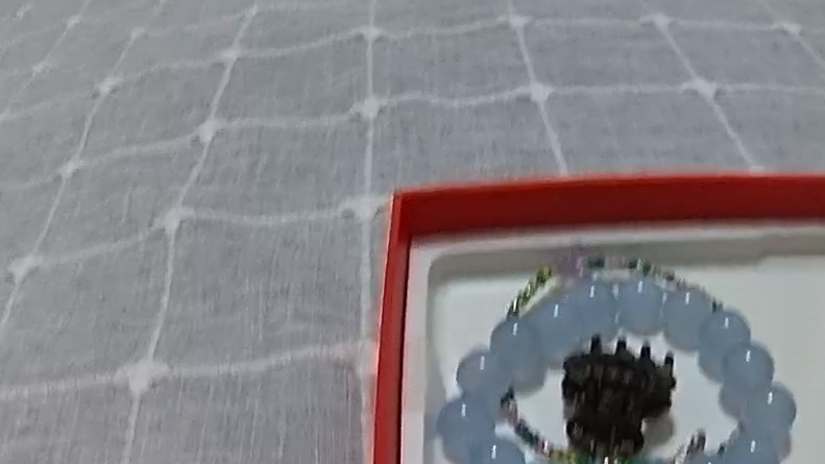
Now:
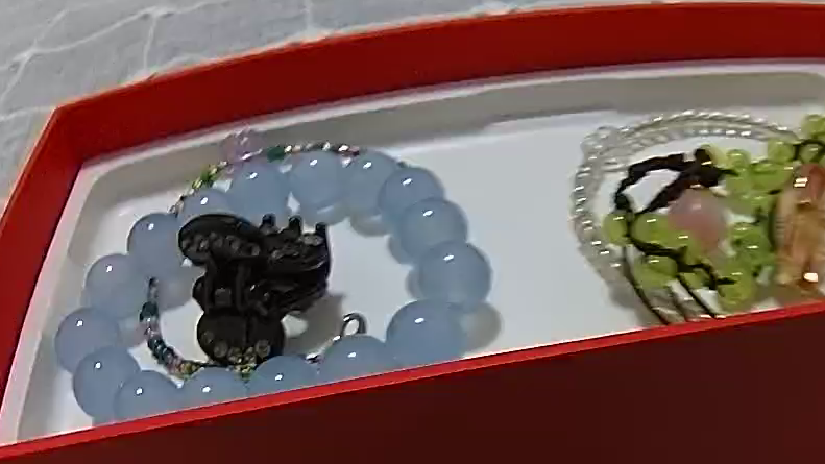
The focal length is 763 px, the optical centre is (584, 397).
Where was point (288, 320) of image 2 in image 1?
[642, 426]
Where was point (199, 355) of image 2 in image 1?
[565, 443]
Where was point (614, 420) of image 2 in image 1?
out of view
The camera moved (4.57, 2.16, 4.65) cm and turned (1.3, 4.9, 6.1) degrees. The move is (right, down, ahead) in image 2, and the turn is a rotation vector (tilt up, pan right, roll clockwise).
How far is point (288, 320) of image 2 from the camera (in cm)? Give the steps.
Match in image 1: (642, 426)
Lens distortion: too large to triangulate
Depth ≈ 11.7 cm
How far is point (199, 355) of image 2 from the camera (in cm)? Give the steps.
Match in image 1: (565, 443)
Lens distortion: too large to triangulate
Depth ≈ 11.3 cm
